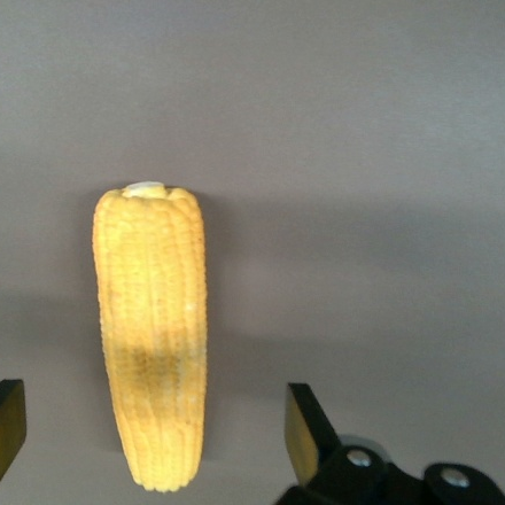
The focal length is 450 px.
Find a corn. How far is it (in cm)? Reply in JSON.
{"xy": [148, 226], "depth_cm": 18.8}
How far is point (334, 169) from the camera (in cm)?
22.0
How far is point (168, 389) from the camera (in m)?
0.204
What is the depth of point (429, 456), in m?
0.255
